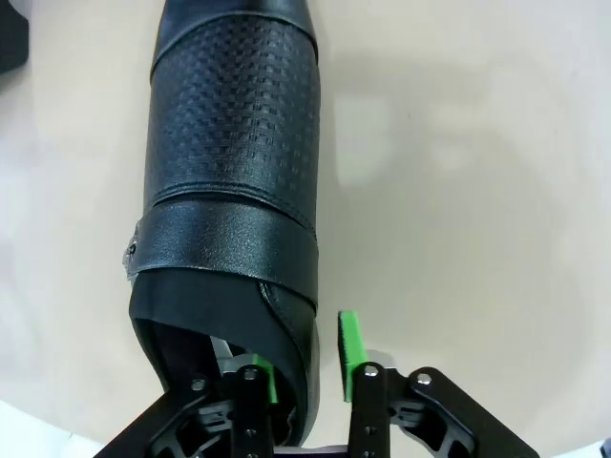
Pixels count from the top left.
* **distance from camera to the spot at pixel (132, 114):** 17.9 centimetres.
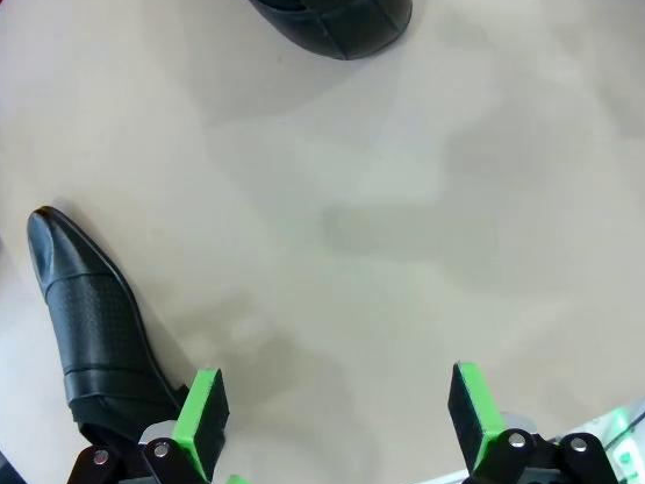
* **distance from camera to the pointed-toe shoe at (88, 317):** 28.6 centimetres.
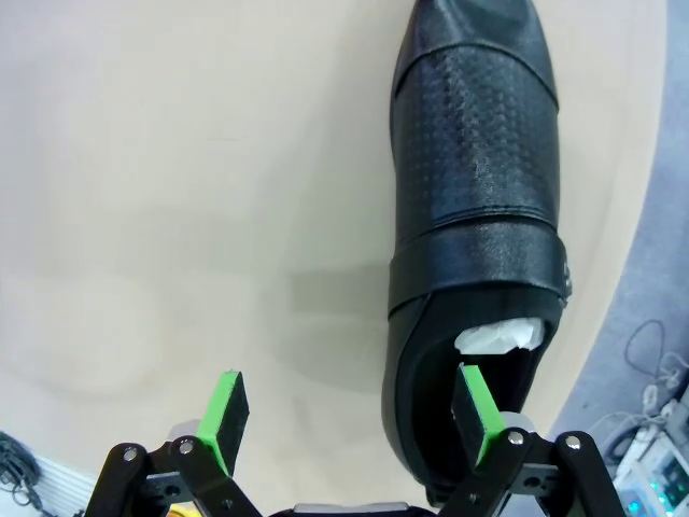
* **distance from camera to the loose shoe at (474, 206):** 13.2 centimetres.
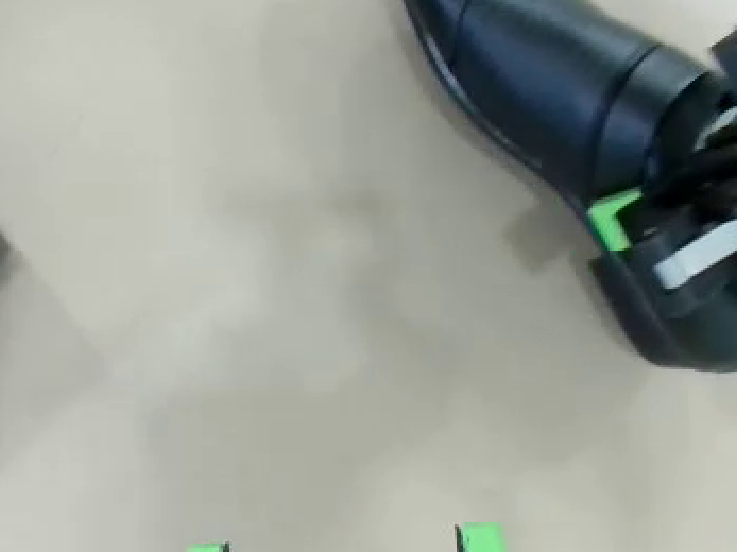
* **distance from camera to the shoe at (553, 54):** 31.3 centimetres.
